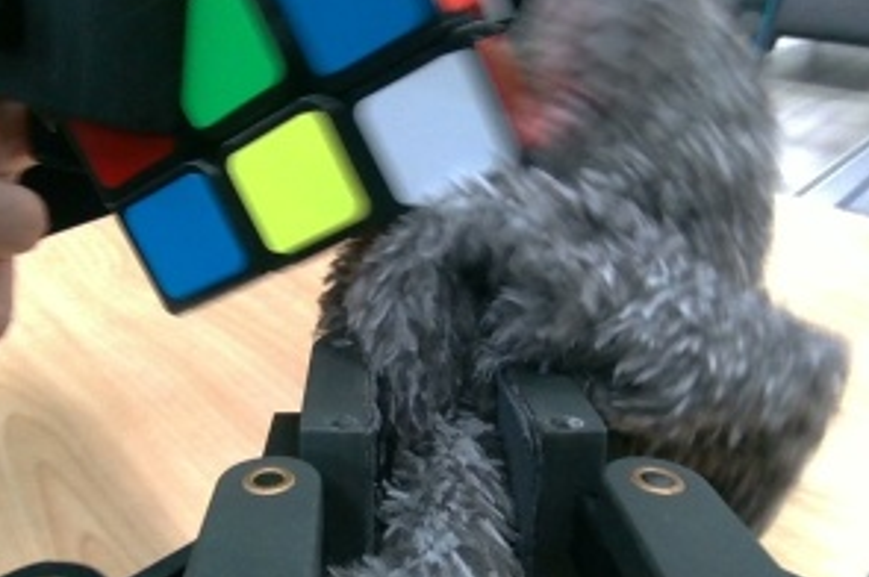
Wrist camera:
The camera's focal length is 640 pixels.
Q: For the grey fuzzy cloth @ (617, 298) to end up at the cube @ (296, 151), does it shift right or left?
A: Left.
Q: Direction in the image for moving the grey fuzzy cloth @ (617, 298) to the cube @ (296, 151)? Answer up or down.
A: Up.
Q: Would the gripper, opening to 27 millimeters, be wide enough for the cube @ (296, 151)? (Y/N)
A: Y.
